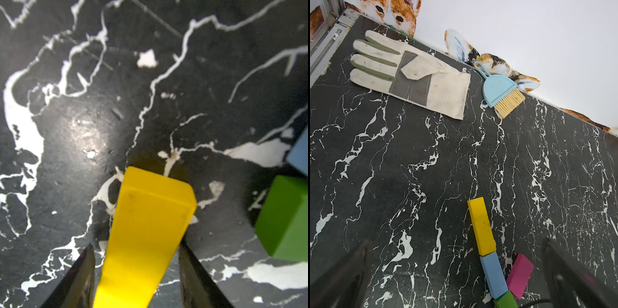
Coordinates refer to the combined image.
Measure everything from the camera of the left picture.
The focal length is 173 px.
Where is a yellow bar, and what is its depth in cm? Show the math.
Pixel: (146, 226)
Opposite edges: (109, 236), (175, 253)
Size in the image = √((175 - 109)² + (253 - 236)²) = 68 px
Real size ≈ 2.9 cm
Depth = focal length · real size / size in the image = 173 · 2.9 / 68 = 7.4 cm
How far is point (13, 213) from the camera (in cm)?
9.6
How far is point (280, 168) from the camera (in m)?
0.070
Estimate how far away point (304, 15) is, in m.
0.050
